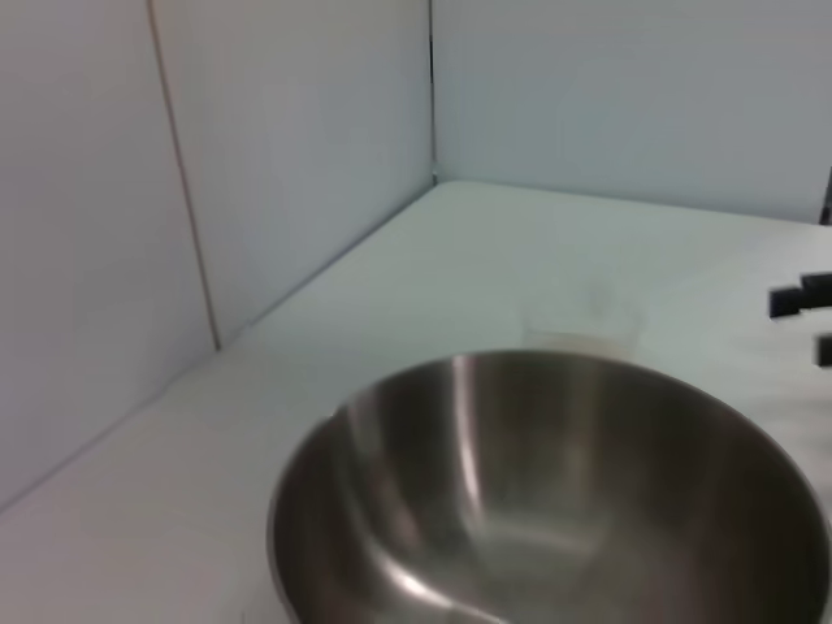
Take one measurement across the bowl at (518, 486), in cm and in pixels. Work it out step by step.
Actual span ≈ 21.9 cm
Opposite edges: (277, 488), (810, 488)
Apparent span = 810 - 277 = 533 px
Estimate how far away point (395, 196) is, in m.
0.811
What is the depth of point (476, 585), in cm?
39.4
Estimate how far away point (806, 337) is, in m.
0.570
